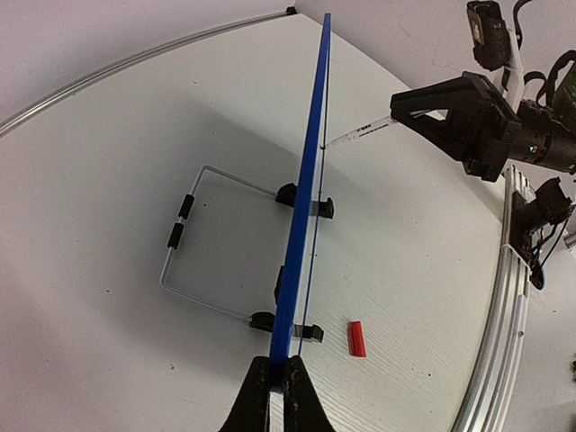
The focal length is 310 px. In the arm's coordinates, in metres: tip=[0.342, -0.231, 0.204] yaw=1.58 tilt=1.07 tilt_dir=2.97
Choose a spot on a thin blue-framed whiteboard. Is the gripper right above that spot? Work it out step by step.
Thin blue-framed whiteboard: pixel (299, 229)
Going straight down, the gripper lands at: (214, 380)
Gap right in the picture ≈ 0.002 m
Gap up in the picture ≈ 0.046 m
Picture right, in the arm's axes = (cos(yaw), sin(yaw)) = (cos(1.58), sin(1.58)) = (-0.009, 1.000)
Picture up, in the arm's axes = (-sin(yaw), cos(yaw)) = (-1.000, -0.009)
Move = gap right * picture right + gap up * picture up = 0.002 * (-0.009, 1.000) + 0.046 * (-1.000, -0.009) = (-0.046, 0.002) m
Goal = tip + move = (0.342, -0.231) + (-0.046, 0.002) = (0.296, -0.229) m
Distance to move = sqrt((-0.046)^2 + 0.002^2) = 0.046 m
Lined up (within 0.02 m)? 0.046 >= 0.02, so no
